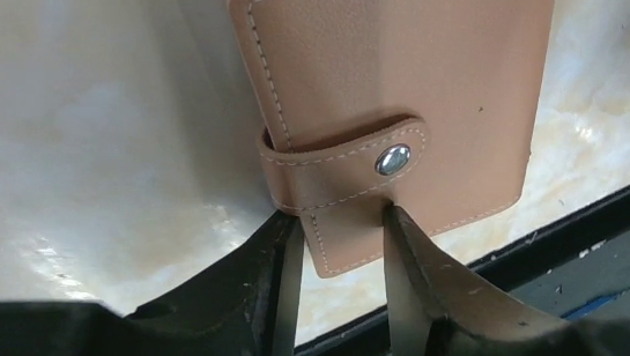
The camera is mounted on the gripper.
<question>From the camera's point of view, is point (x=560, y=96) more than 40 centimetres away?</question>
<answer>no</answer>
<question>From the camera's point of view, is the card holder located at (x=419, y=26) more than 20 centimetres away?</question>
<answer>no</answer>
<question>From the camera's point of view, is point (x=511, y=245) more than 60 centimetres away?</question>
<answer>no</answer>
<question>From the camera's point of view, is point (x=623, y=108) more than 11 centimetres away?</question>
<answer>yes</answer>
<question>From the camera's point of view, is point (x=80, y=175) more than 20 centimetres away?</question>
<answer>no</answer>
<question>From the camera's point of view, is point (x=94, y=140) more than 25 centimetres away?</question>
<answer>no</answer>
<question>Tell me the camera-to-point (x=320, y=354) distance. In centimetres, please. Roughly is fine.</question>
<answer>22 centimetres</answer>
